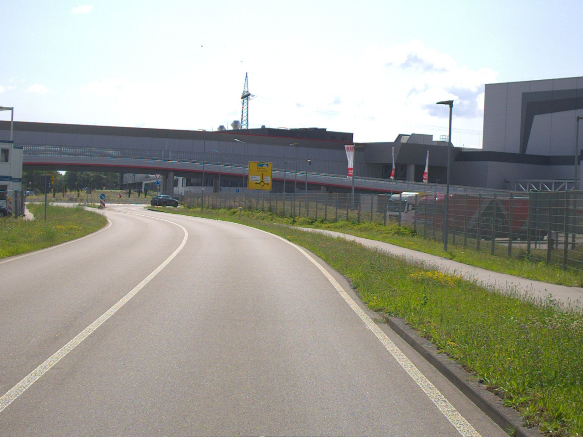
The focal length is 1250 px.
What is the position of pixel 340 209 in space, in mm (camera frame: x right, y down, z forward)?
(2908, -545, 74398)

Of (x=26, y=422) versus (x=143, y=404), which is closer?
(x=26, y=422)

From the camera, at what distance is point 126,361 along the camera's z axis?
11498 mm

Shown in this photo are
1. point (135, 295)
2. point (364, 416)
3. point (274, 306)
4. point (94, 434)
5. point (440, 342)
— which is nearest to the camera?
point (94, 434)

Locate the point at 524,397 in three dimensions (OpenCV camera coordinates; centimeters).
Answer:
(163, 125, 880)

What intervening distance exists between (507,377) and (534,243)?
27274 millimetres

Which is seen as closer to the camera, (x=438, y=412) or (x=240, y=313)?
(x=438, y=412)

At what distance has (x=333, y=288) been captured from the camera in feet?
69.4

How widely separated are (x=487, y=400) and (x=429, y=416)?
55 cm

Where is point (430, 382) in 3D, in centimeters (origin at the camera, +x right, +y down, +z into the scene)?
(117, 137, 1054)

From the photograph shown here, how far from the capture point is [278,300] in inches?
733

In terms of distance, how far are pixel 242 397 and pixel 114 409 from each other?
1100 mm

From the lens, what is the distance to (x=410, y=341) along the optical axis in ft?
44.6

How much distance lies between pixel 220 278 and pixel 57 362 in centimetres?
1184

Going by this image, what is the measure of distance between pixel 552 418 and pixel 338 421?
1.46 meters

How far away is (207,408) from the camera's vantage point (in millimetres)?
9010

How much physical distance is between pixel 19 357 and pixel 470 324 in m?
4.95

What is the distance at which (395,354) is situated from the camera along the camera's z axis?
40.9 ft

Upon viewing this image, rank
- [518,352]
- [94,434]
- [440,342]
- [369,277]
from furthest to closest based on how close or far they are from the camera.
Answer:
1. [369,277]
2. [440,342]
3. [518,352]
4. [94,434]

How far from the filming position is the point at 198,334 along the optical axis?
13.9m

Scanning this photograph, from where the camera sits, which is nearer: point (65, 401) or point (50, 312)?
point (65, 401)

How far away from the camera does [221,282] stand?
22153 millimetres

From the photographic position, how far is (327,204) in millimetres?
77794
